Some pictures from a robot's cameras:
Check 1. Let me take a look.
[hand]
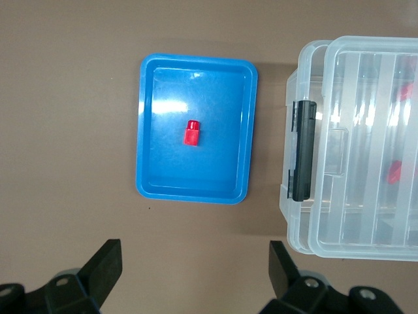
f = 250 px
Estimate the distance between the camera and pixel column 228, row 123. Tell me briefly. Roughly 0.608 m.
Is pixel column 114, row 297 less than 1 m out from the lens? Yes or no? Yes
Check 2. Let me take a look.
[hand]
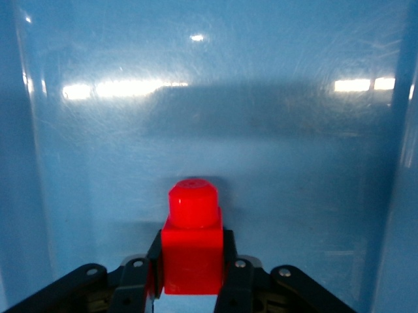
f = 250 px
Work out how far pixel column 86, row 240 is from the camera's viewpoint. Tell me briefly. About 0.162 m.
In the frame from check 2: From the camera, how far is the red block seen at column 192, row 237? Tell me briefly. About 0.127 m.
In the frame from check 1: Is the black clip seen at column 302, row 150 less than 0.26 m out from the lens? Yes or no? No
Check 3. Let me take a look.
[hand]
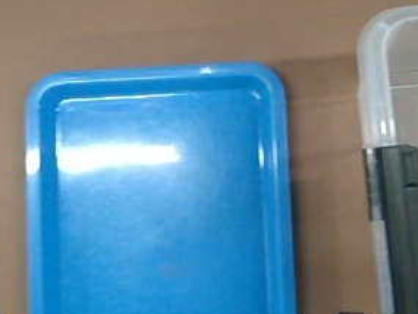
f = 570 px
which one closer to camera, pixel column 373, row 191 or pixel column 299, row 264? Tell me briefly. Pixel column 373, row 191, it seems.
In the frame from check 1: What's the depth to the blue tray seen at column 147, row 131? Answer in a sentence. It's 0.598 m away.
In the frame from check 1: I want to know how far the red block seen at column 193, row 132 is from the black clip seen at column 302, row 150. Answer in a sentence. It's about 0.246 m.
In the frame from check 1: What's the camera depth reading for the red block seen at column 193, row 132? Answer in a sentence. I'd estimate 0.578 m.
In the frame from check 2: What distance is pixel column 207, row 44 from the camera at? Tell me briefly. 0.137 m or so.
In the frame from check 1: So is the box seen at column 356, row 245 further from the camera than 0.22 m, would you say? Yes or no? Yes
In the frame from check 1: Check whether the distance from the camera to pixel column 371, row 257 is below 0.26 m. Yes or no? No
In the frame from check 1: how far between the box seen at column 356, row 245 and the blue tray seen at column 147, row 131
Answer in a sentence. It's about 0.512 m.
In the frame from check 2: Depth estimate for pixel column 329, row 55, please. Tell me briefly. Roughly 0.138 m from the viewpoint.
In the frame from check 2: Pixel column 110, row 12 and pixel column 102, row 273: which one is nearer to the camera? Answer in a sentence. Pixel column 102, row 273 is in front.
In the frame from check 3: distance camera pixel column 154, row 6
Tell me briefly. 0.604 m.
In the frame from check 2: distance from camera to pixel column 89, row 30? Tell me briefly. 0.135 m from the camera.
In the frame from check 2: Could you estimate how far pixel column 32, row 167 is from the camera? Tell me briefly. Approximately 0.147 m.
